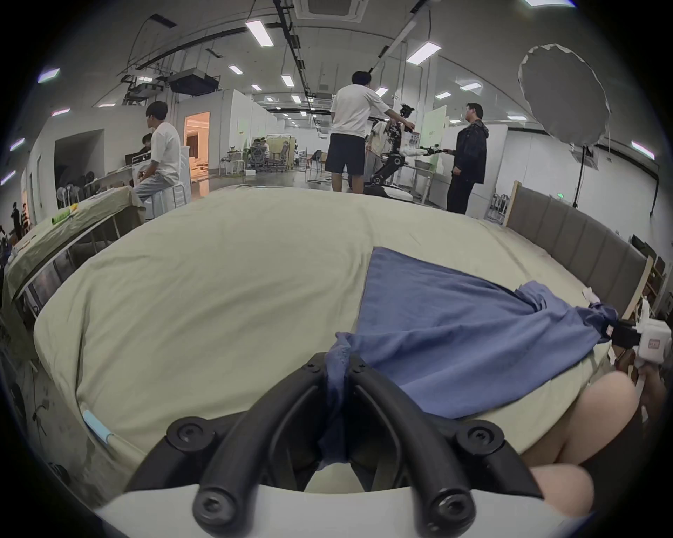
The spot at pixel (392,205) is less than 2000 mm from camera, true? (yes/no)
yes
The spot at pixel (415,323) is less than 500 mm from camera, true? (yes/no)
yes
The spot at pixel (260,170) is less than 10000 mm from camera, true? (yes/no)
yes
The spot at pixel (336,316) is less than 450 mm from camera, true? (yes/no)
yes
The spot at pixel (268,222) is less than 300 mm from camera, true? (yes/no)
no
